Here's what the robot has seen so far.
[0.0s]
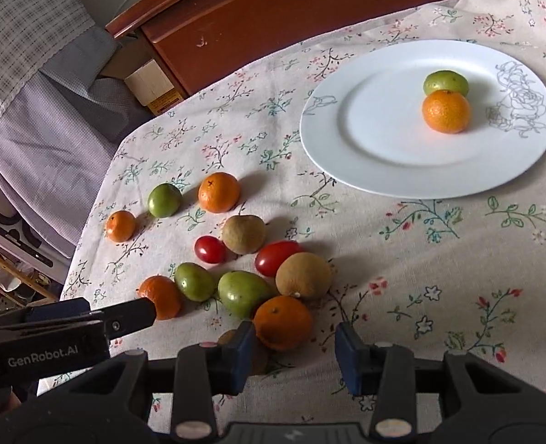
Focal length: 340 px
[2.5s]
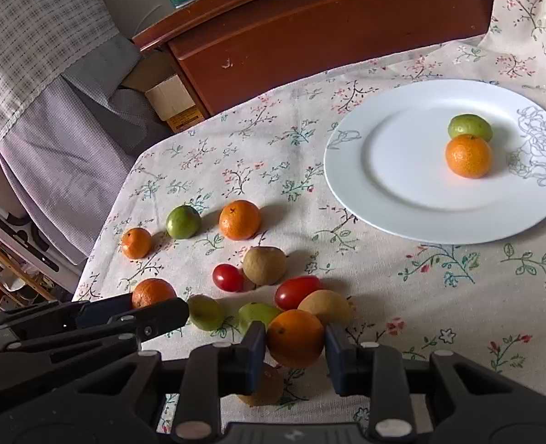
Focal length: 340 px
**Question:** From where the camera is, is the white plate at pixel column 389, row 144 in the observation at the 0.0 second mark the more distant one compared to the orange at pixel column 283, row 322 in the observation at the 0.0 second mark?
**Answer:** Yes

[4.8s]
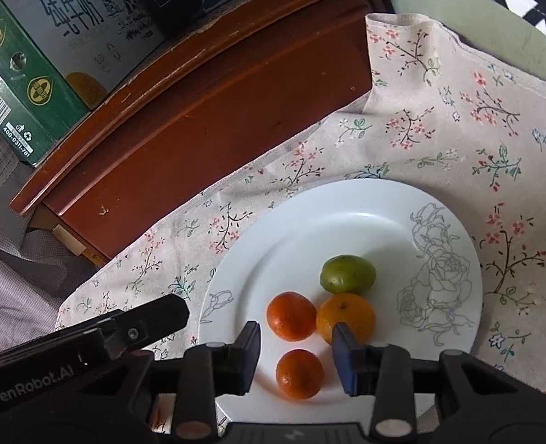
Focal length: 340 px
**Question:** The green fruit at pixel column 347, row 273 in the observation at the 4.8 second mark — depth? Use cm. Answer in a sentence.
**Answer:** The distance from the camera to the green fruit at pixel column 347, row 273 in the observation at the 4.8 second mark is 20.3 centimetres.

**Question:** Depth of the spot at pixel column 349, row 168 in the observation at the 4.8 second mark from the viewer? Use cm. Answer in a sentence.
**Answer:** The range from the camera to the spot at pixel column 349, row 168 in the observation at the 4.8 second mark is 30.7 centimetres.

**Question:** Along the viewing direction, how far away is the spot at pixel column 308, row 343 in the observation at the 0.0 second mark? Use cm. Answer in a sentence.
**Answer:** The depth of the spot at pixel column 308, row 343 in the observation at the 0.0 second mark is 17.4 centimetres.

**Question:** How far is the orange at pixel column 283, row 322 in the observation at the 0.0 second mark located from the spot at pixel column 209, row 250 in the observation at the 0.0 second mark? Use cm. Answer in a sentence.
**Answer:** The direct distance between the orange at pixel column 283, row 322 in the observation at the 0.0 second mark and the spot at pixel column 209, row 250 in the observation at the 0.0 second mark works out to 9.3 centimetres.

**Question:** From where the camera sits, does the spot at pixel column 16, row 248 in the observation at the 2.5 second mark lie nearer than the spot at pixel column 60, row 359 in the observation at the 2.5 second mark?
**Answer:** No

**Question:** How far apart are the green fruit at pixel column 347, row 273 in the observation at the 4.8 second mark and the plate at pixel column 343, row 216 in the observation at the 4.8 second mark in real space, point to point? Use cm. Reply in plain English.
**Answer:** Straight-line distance, the green fruit at pixel column 347, row 273 in the observation at the 4.8 second mark to the plate at pixel column 343, row 216 in the observation at the 4.8 second mark: 7.1 centimetres.

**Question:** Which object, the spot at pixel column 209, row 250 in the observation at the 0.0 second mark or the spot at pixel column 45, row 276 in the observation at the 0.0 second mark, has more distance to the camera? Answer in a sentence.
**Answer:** Of the spot at pixel column 209, row 250 in the observation at the 0.0 second mark and the spot at pixel column 45, row 276 in the observation at the 0.0 second mark, the camera is farther from the spot at pixel column 45, row 276 in the observation at the 0.0 second mark.

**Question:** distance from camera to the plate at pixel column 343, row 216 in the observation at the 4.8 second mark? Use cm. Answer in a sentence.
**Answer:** Along the camera's viewing axis, the plate at pixel column 343, row 216 in the observation at the 4.8 second mark is 26.3 centimetres out.

